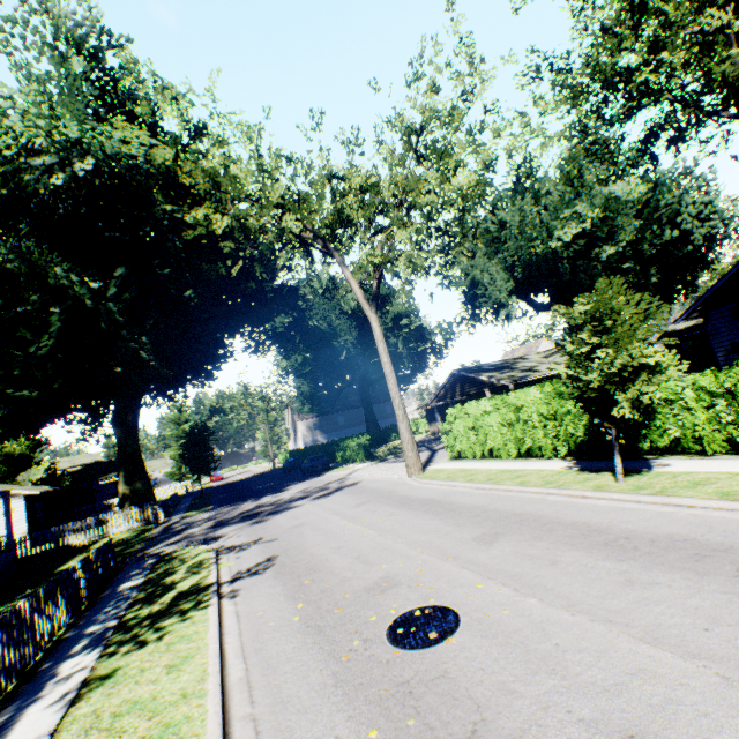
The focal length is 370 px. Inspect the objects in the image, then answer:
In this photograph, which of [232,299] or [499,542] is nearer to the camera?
[499,542]

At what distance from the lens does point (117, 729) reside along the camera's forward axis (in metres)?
4.76

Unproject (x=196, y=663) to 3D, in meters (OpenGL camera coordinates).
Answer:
(-2.75, -4.68, -5.88)

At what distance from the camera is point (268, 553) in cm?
1155

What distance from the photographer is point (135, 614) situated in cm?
876

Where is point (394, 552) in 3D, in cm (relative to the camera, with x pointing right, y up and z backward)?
(60, -440, -888)

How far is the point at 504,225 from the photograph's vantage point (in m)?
36.2

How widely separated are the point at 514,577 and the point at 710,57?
1629 cm

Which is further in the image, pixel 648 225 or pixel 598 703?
pixel 648 225

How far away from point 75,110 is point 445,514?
24.0 metres

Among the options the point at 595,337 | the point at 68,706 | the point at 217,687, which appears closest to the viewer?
the point at 217,687

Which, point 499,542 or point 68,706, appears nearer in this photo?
point 68,706

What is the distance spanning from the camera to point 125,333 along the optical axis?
1800 centimetres

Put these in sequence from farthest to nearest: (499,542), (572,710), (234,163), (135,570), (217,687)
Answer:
1. (234,163)
2. (135,570)
3. (499,542)
4. (217,687)
5. (572,710)

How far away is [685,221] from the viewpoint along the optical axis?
31.0 meters

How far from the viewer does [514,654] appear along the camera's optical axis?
4465 mm

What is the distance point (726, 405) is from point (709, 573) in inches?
264

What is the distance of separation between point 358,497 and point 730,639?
46.8ft

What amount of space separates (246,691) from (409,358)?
49210 mm

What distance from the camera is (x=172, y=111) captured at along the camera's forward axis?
1583 cm

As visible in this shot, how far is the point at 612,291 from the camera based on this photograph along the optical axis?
898 centimetres

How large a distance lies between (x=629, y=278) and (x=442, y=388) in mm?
18013

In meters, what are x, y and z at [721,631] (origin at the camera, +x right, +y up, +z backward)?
(3.83, -2.85, -4.03)
